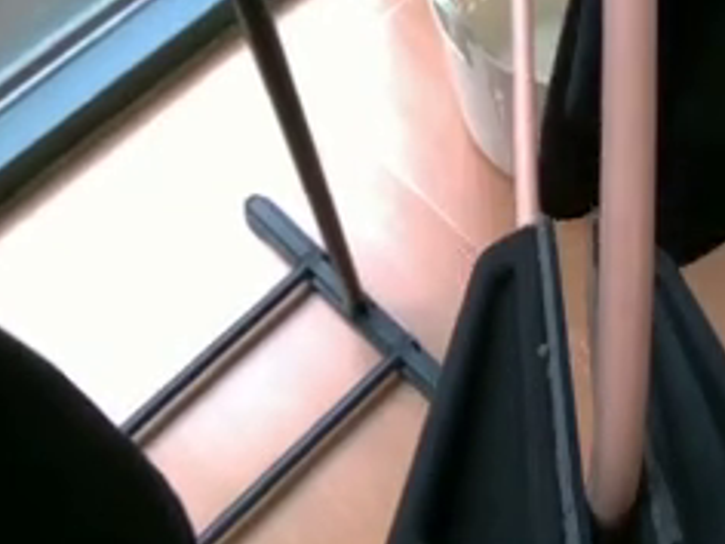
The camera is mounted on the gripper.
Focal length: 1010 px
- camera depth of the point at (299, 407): 125 cm
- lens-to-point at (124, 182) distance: 140 cm
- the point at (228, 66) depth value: 146 cm
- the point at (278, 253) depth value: 133 cm
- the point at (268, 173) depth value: 138 cm
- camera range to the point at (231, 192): 138 cm
